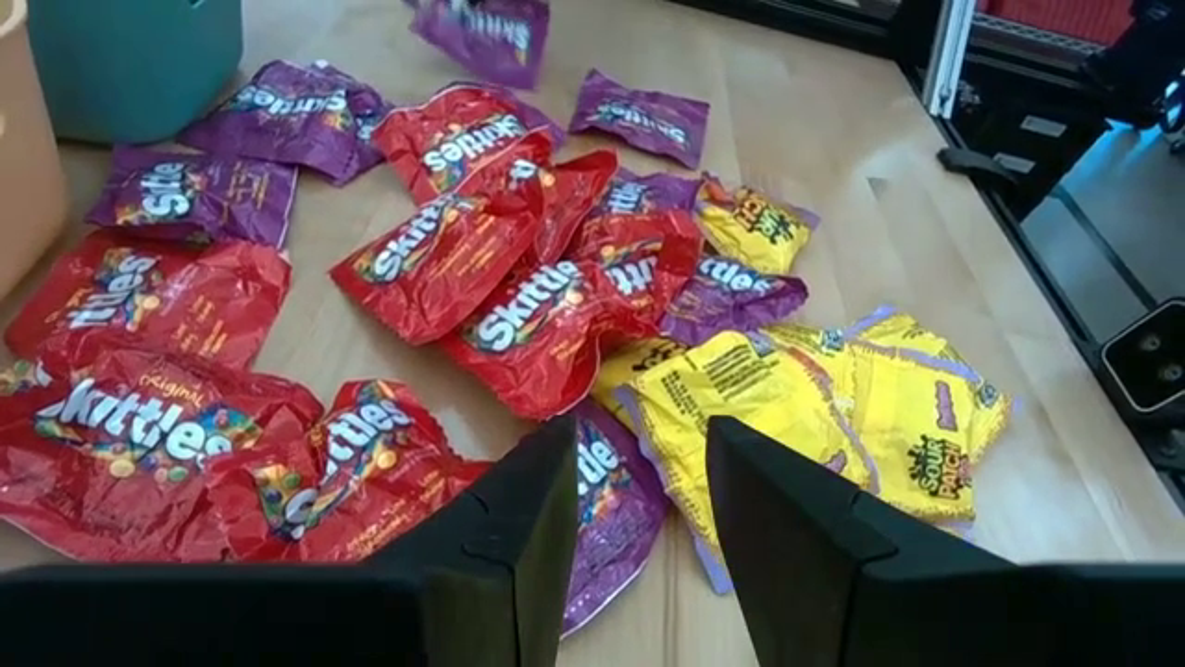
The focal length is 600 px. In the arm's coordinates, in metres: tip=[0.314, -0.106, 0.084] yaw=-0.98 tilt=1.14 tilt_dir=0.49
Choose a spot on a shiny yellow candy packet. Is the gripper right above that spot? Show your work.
Shiny yellow candy packet: pixel (754, 382)
Spot straight below the gripper: (567, 613)
Offset right in the picture ≈ 0.059 m
Offset up in the picture ≈ 0.074 m
Picture right, in the arm's axes = (cos(yaw), sin(yaw)) = (cos(-0.98), sin(-0.98)) = (0.557, -0.830)
Picture up, in the arm's axes = (-sin(yaw), cos(yaw)) = (0.830, 0.557)
Move = offset right × picture right + offset up × picture up = 0.059 × (0.557, -0.830) + 0.074 × (0.830, 0.557) = (0.094, -0.008) m
Target = tip + move = (0.314, -0.106) + (0.094, -0.008) = (0.408, -0.114) m
Distance to move = √(0.094² + (-0.008)²) = 0.094 m
Lined up (within 0.02 m)? 0.094 ≥ 0.02, so no
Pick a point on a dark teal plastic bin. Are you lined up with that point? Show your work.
Dark teal plastic bin: pixel (137, 56)
Spot straight below the gripper: (567, 613)
Offset right in the picture ≈ -0.193 m
Offset up in the picture ≈ 0.187 m
Picture right, in the arm's axes = (cos(yaw), sin(yaw)) = (cos(-0.98), sin(-0.98)) = (0.557, -0.830)
Picture up, in the arm's axes = (-sin(yaw), cos(yaw)) = (0.830, 0.557)
Move = offset right × picture right + offset up × picture up = -0.193 × (0.557, -0.830) + 0.187 × (0.830, 0.557) = (0.048, 0.264) m
Target = tip + move = (0.314, -0.106) + (0.048, 0.264) = (0.362, 0.158) m
Distance to move = √(0.048² + 0.264²) = 0.268 m
Lined up (within 0.02 m)? 0.268 ≥ 0.02, so no
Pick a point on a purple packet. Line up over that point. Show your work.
Purple packet: pixel (656, 119)
Spot straight below the gripper: (567, 613)
Offset right in the picture ≈ 0.043 m
Offset up in the picture ≈ 0.302 m
Picture right, in the arm's axes = (cos(yaw), sin(yaw)) = (cos(-0.98), sin(-0.98)) = (0.557, -0.830)
Picture up, in the arm's axes = (-sin(yaw), cos(yaw)) = (0.830, 0.557)
Move = offset right × picture right + offset up × picture up = 0.043 × (0.557, -0.830) + 0.302 × (0.830, 0.557) = (0.275, 0.133) m
Target = tip + move = (0.314, -0.106) + (0.275, 0.133) = (0.589, 0.027) m
Distance to move = √(0.275² + 0.133²) = 0.305 m
Lined up to begin with (within 0.02 m)? 0.305 ≥ 0.02, so no
